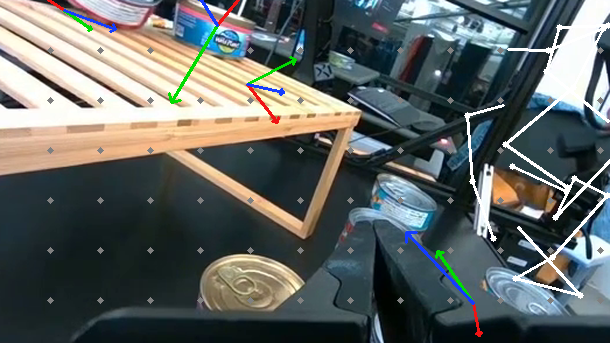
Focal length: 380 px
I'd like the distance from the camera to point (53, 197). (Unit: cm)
I'd say 36.7 cm.
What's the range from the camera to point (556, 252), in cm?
Around 72.0 cm.
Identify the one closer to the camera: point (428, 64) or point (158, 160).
It looks like point (158, 160) is nearer.
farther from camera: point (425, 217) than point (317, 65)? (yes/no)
no
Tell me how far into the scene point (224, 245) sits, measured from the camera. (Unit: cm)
About 39.1 cm from the camera.
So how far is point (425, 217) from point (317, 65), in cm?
About 34.7 cm, straight-line.
